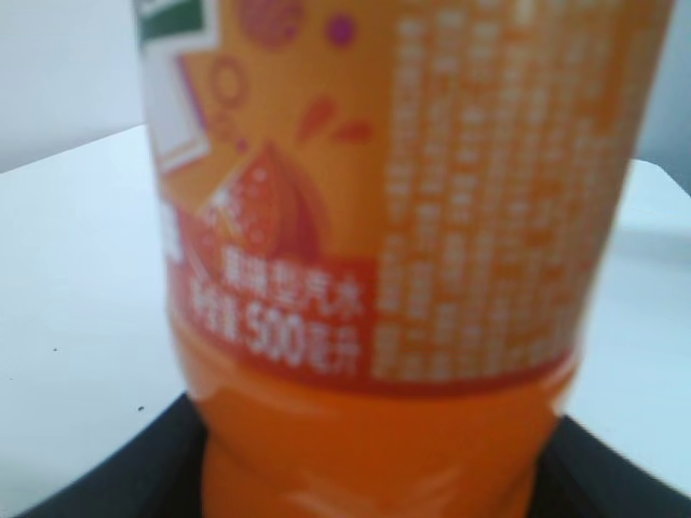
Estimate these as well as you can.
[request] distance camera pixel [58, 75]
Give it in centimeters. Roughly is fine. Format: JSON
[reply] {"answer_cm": 42}
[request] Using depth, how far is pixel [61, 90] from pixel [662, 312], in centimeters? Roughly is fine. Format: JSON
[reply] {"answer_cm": 43}
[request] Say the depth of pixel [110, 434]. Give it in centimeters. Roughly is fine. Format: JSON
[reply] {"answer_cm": 15}
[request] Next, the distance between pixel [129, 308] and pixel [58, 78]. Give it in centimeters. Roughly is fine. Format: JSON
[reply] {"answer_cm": 30}
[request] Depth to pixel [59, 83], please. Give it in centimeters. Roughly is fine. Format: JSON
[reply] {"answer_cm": 42}
